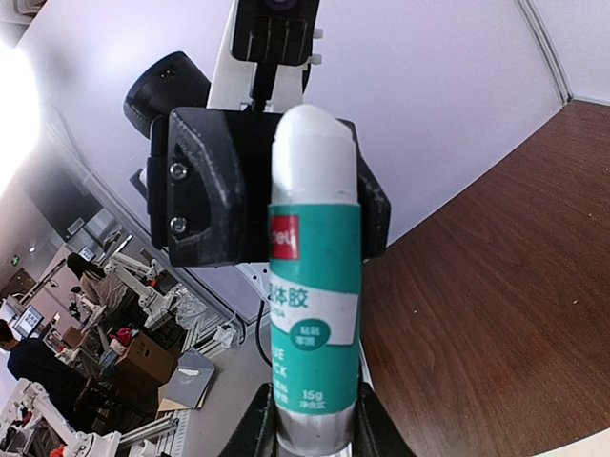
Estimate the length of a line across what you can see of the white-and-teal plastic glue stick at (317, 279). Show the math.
Real span ≈ 2.1 cm
Endpoints: (270, 280), (360, 279)
Apparent span = √((360 - 270)² + (280 - 279)²) = 90 px
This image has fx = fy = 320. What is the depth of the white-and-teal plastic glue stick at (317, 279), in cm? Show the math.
Distance = focal length · real span / apparent span = 320 · 2.1 / 90 = 7.5 cm
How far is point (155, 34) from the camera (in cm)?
50.7
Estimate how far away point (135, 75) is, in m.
0.54
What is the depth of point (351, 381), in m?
0.08
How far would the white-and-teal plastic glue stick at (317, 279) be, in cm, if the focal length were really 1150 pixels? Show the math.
Distance = focal length · real span / apparent span = 1150 · 2.1 / 90 = 26.8 cm
